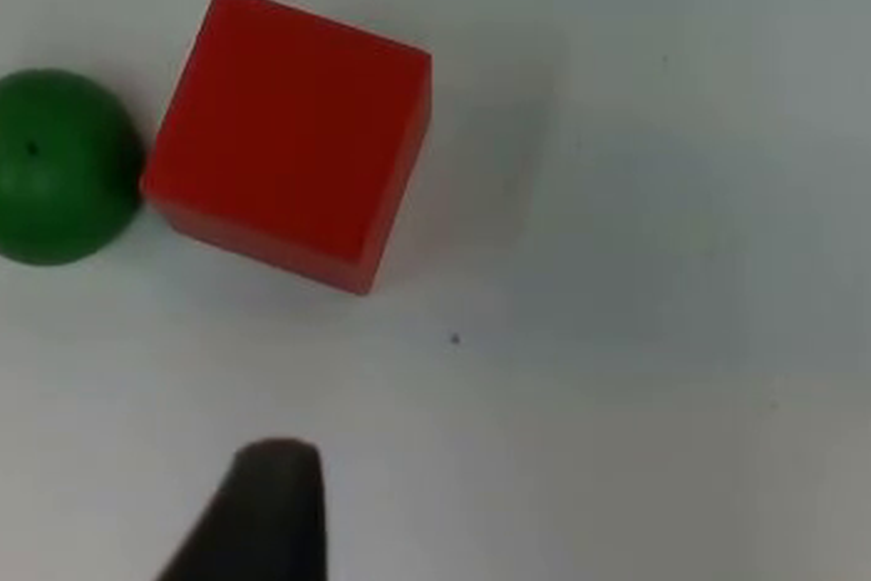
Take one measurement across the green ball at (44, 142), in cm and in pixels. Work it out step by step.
Real size ≈ 4.3 cm
Edge pixels: (44, 70), (44, 264)
Size in pixels = 264 - 70 = 194 px
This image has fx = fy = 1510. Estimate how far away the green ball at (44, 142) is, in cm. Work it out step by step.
Depth = focal length · real size / size in pixels = 1510 · 4.3 / 194 = 33.5 cm
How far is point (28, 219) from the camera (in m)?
0.327
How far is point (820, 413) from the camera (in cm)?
35.0
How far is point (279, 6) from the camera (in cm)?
32.6
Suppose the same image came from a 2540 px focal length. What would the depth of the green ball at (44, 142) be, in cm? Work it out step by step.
Depth = focal length · real size / size in pixels = 2540 · 4.3 / 194 = 56.3 cm
